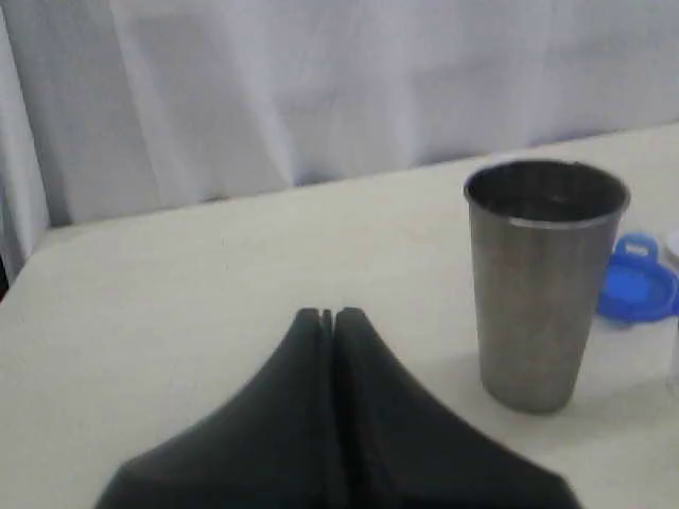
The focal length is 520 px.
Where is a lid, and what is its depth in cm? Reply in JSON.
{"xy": [637, 283], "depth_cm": 44.0}
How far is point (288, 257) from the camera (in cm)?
56.2
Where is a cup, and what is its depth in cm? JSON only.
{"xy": [539, 279], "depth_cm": 28.6}
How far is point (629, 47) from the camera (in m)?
0.69
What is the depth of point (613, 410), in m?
0.34
